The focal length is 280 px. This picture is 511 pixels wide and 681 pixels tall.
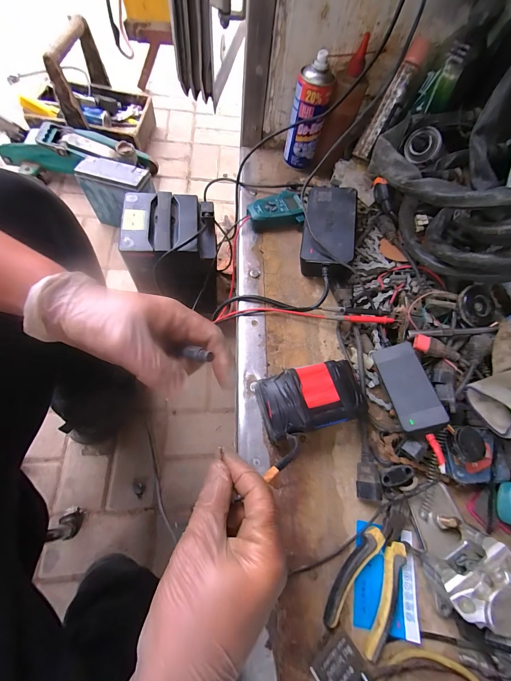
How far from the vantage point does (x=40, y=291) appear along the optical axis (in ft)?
0.658

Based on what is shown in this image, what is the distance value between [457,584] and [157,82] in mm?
1663

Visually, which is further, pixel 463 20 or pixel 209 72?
pixel 209 72

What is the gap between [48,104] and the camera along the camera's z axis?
33.47 inches

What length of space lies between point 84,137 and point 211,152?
1.332 ft

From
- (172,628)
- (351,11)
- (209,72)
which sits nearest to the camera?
(172,628)

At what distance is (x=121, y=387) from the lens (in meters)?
0.537

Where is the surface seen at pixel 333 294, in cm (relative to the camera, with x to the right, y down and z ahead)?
(13.2, -8.1, 47.4)

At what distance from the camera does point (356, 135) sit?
0.556m

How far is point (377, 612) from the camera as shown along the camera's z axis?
0.318 m

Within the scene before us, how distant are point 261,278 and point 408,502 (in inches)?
14.85

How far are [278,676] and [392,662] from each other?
11.9cm

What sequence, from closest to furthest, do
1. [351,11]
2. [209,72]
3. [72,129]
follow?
[351,11] → [209,72] → [72,129]

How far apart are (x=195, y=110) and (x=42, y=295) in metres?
1.270

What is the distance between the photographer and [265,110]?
541 mm

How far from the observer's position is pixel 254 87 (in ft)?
1.696

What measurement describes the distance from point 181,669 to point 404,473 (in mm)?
315

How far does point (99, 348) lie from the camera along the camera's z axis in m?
0.197

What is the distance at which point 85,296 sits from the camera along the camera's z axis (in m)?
0.207

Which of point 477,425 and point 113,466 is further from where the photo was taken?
point 113,466

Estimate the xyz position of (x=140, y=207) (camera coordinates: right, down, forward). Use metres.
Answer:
(-0.230, -0.270, 0.566)

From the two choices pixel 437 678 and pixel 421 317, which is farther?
pixel 421 317

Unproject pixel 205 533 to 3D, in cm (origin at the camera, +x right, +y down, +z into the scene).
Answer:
(-3.1, 11.9, 18.3)
